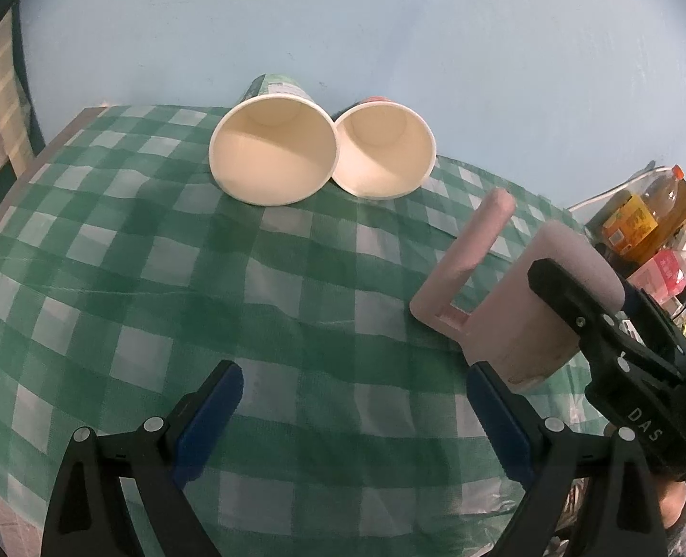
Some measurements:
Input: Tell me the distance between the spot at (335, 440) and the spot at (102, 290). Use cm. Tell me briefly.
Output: Around 16cm.
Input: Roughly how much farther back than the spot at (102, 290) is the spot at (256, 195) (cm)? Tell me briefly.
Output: About 7cm.
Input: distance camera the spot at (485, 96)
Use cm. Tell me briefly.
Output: The spot at (485, 96) sits about 27cm away.
